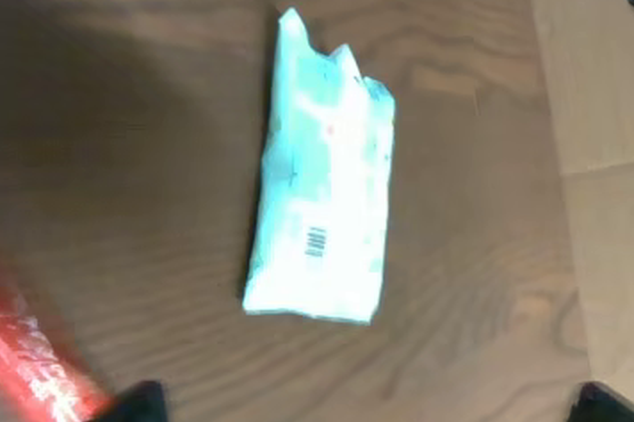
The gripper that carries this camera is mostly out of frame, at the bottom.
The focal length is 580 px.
What is the distance that the fingertips are from the package at (x=326, y=162)? [cm] Roughly is fine. Answer in a sentence. -> The gap from the gripper tips to the package at (x=326, y=162) is around 18 cm.
